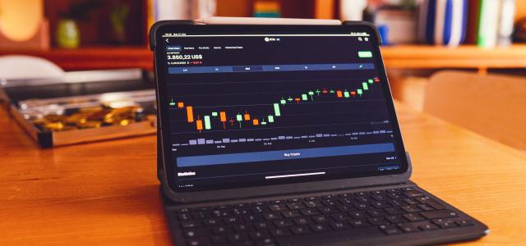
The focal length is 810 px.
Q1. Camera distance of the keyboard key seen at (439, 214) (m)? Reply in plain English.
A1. Measured from the camera, the keyboard key seen at (439, 214) is 0.686m away.

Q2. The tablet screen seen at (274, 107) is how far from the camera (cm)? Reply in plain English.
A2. The camera sees the tablet screen seen at (274, 107) at a depth of 77.0cm.

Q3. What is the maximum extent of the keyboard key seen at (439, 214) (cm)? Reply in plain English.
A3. Measured along its longest side, the keyboard key seen at (439, 214) is about 3.2cm.

